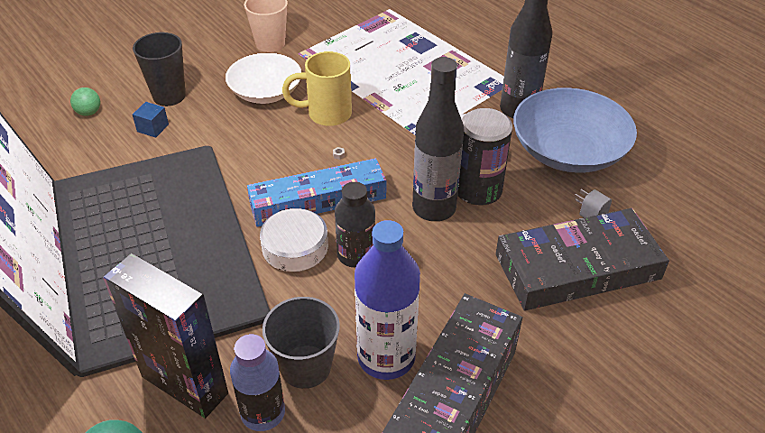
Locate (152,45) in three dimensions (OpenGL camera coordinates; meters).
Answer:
(-0.351, 0.262, -1.208)

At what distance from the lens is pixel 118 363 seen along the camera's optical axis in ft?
2.92

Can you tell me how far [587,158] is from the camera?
1139mm

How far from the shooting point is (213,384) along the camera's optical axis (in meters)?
0.83

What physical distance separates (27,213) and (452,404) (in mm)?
543

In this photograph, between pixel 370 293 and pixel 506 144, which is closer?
pixel 370 293

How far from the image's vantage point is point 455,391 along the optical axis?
79.3 centimetres

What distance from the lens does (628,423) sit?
0.85 m

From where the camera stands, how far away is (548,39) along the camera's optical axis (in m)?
1.11

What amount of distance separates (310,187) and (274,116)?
0.21m

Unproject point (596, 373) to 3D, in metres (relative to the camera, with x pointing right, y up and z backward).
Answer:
(0.242, -0.178, -0.891)

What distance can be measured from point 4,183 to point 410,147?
0.54 m

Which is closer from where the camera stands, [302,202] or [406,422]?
[406,422]

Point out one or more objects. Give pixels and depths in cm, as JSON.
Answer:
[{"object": "bottle", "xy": [257, 384], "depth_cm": 77.9}, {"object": "mug", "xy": [325, 91], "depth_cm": 114.9}]

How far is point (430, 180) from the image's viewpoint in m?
1.00

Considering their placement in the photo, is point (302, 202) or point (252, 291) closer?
point (252, 291)

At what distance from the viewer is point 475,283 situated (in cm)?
98.2

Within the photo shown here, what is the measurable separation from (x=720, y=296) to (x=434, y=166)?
38.5cm
